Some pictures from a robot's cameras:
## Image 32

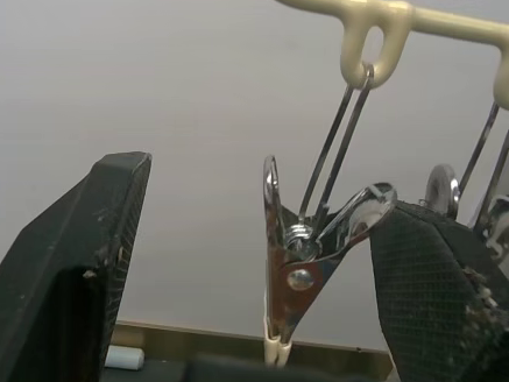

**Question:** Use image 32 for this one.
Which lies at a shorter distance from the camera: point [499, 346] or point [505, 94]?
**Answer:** Point [499, 346].

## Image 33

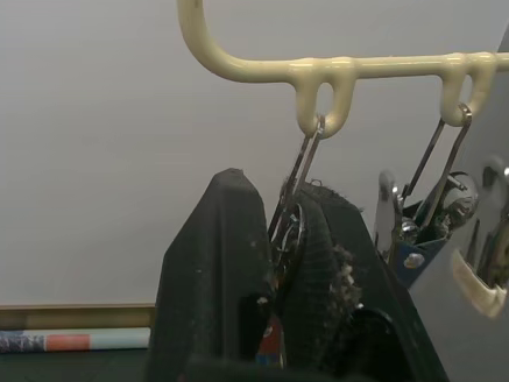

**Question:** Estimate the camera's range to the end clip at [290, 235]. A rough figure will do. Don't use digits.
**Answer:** Eighty-six millimetres.

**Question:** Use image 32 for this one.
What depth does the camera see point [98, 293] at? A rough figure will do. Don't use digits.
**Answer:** Sixty-five millimetres.

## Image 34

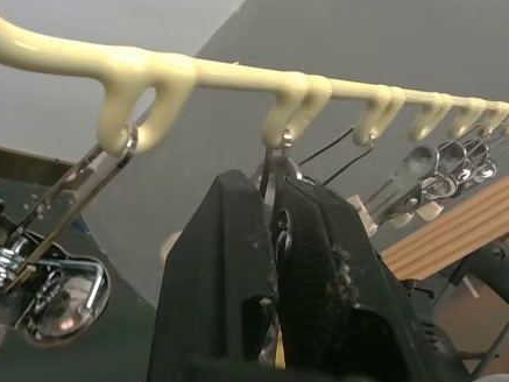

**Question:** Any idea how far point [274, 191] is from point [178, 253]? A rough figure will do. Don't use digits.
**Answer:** Twenty-nine millimetres.

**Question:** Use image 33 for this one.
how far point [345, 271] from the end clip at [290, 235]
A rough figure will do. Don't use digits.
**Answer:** Seventeen millimetres.

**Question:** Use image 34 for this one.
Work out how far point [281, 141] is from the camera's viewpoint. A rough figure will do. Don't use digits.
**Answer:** One hundred four millimetres.

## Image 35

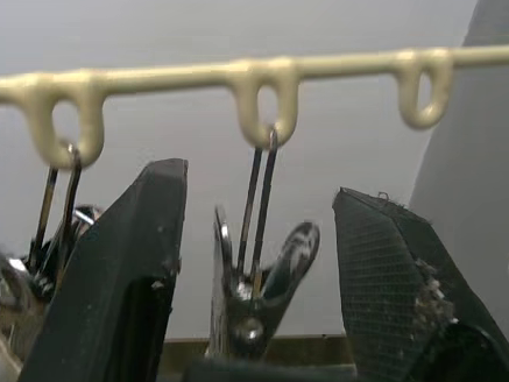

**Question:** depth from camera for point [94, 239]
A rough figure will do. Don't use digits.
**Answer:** Seventy-one millimetres.

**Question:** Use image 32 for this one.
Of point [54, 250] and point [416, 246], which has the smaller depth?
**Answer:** Point [54, 250].

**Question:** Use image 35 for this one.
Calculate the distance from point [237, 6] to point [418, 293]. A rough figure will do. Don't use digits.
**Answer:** Five hundred seventy-eight millimetres.

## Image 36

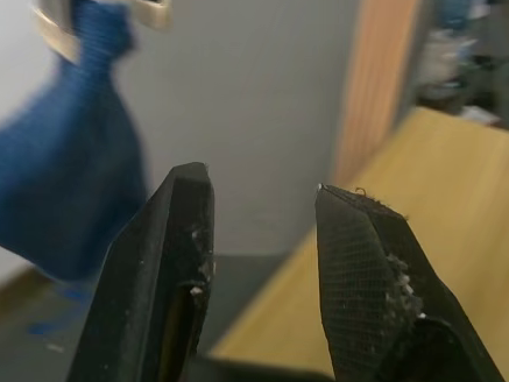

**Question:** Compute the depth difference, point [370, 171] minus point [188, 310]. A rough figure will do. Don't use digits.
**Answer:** Four hundred ten millimetres.

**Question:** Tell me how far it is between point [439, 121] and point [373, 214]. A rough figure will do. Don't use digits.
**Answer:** Four hundred ninety-four millimetres.

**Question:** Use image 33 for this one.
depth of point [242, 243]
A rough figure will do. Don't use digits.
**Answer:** Seventy-one millimetres.

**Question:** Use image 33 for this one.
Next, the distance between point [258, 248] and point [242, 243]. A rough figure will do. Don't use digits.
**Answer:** Three millimetres.

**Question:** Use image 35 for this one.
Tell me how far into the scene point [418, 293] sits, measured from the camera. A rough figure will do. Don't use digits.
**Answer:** Seventy millimetres.

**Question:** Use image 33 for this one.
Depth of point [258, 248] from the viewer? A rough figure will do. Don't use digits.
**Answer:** Seventy-one millimetres.

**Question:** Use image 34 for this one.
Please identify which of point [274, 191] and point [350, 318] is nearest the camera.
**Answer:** Point [350, 318].

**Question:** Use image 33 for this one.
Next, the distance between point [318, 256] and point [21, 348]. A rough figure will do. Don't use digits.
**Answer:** One thousand seventy-nine millimetres.

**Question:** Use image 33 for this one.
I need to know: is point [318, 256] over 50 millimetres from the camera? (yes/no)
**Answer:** Yes.

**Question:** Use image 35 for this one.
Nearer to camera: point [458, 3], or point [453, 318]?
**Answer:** Point [453, 318].

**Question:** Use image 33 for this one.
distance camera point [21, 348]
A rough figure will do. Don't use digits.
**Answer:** Nine hundred sixty-eight millimetres.

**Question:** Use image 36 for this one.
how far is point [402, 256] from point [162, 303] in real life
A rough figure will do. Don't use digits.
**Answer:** Thirty-seven millimetres.

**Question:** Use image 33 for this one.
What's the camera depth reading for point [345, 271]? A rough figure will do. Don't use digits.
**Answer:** Seventy-one millimetres.

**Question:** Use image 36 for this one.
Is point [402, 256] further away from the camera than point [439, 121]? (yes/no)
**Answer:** No.

